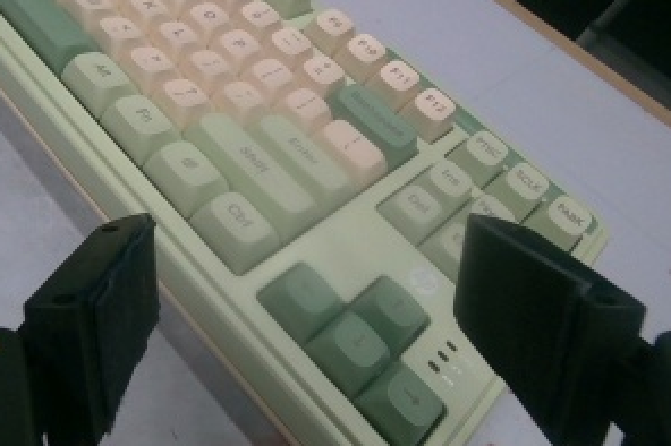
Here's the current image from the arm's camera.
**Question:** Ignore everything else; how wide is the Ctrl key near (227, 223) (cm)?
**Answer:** 2.2 cm

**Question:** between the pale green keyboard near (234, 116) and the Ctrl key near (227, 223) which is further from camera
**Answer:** the pale green keyboard

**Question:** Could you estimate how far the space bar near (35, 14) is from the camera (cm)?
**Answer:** 17.0 cm

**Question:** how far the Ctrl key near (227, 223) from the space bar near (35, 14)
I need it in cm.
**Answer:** 10.5 cm

